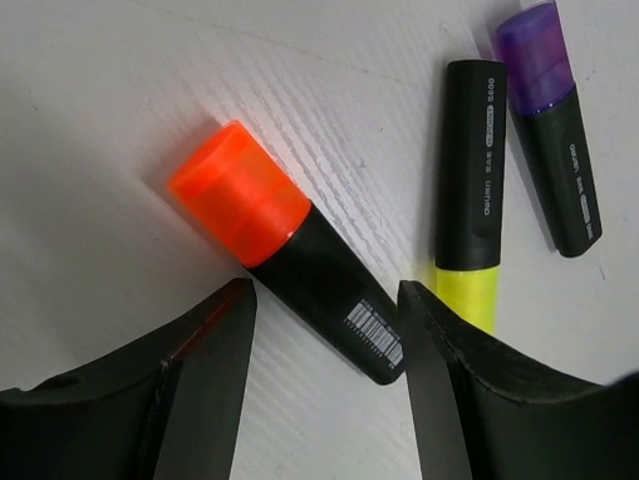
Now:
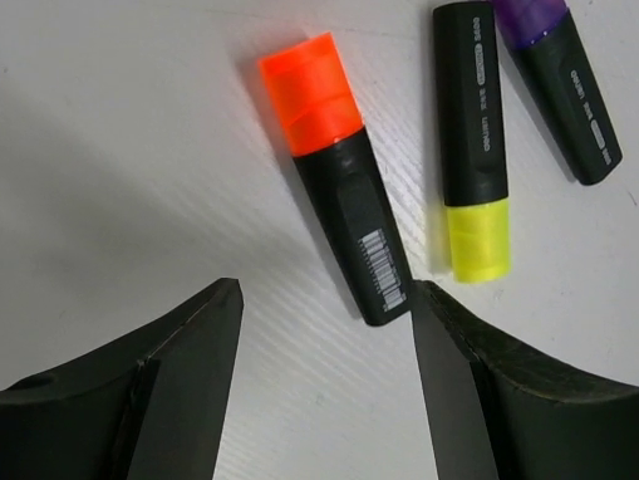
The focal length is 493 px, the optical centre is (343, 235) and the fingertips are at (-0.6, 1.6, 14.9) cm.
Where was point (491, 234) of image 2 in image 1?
[478, 301]
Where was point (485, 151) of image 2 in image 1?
[484, 215]
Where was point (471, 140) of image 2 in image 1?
[472, 201]
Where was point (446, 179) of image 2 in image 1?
[440, 239]
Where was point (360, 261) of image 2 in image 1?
[351, 335]
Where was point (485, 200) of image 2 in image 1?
[477, 266]
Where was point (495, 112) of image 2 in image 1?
[497, 176]
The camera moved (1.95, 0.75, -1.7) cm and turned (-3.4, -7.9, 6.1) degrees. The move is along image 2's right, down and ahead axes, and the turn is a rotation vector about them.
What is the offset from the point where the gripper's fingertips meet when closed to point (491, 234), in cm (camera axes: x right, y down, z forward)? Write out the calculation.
Match in image 1: (478, 301)
Lens distortion: small
Corrected for the turn = (478, 301) rotated by (3.4, 7.9, -6.1) degrees = (558, 255)
Disparity in x = 558 - 491 = 67 px
Pixels from centre = 558 - 343 = 215 px
Depth = (focal length · move right - pixels from centre · move ahead) / disparity = (493 · 1.95 - 215 · (-1.7)) / 67 = (961.35 - (-365.5)) / 67 = 1326.85 / 67 = 19.8 cm
Right of the camera = (x - centre x) · depth / focal length = (491 - 343) · 19.8 / 493 = 5.9 cm
Down from the camera = (y - centre y) · depth / focal length = (234 - 235) · 19.8 / 493 = 0.0 cm
Offset = (right, down, depth) - fingertips = (5.9, 0.0, 19.8) - (-0.6, 1.6, 14.9) = (6.5, -1.6, 4.9) cm
Would closing now pinch that exact spot? no
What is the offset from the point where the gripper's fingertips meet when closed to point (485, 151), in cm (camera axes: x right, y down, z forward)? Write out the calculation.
Match in image 1: (484, 215)
Lens distortion: small
Corrected for the turn = (484, 215) rotated by (3.4, 7.9, -6.1) degrees = (557, 164)
Disparity in x = 557 - 485 = 72 px
Pixels from centre = 557 - 343 = 214 px
Depth = (focal length · move right - pixels from centre · move ahead) / disparity = (493 · 1.95 - 214 · (-1.7)) / 72 = (961.35 - (-363.8)) / 72 = 1325.15 / 72 = 18.4 cm
Right of the camera = (x - centre x) · depth / focal length = (485 - 343) · 18.4 / 493 = 5.3 cm
Down from the camera = (y - centre y) · depth / focal length = (151 - 235) · 18.4 / 493 = -3.1 cm
Offset = (right, down, depth) - fingertips = (5.3, -3.1, 18.4) - (-0.6, 1.6, 14.9) = (5.9, -4.7, 3.5) cm
Would closing now pinch that exact spot? no
